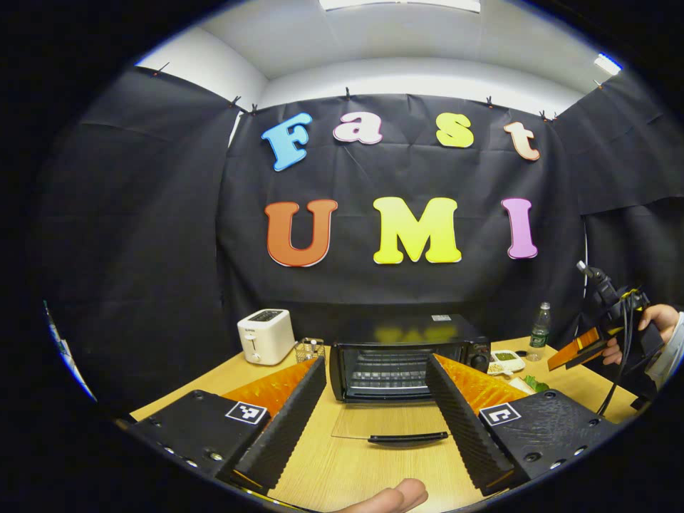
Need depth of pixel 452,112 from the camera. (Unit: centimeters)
80.8 cm
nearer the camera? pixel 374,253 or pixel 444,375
pixel 444,375
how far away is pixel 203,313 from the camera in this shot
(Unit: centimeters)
80.0 cm
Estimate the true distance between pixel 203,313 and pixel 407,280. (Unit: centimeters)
83.8 cm
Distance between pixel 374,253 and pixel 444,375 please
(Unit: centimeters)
71.5 cm
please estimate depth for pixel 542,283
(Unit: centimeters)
64.8 cm
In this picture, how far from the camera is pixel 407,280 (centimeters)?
76.9 cm
